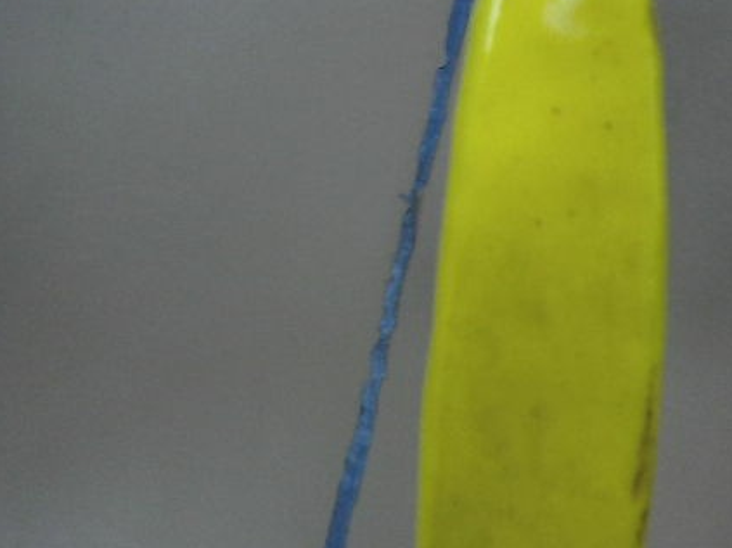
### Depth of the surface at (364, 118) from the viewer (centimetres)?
36.8 cm.

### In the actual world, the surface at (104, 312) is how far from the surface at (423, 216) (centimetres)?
18.3 cm.

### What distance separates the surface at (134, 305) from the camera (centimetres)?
41.9 cm.

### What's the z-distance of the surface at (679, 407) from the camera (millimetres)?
288 mm.

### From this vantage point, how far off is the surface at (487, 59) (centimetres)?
11.3 cm.

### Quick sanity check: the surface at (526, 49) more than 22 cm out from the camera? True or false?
False.

